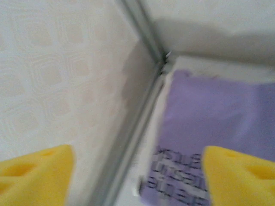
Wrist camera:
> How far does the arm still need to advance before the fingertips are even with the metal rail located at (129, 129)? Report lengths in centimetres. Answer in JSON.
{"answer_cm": 23.6}
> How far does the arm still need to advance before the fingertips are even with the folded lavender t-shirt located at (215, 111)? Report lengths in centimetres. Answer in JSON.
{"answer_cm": 12.1}
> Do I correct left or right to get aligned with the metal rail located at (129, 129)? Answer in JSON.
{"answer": "left"}
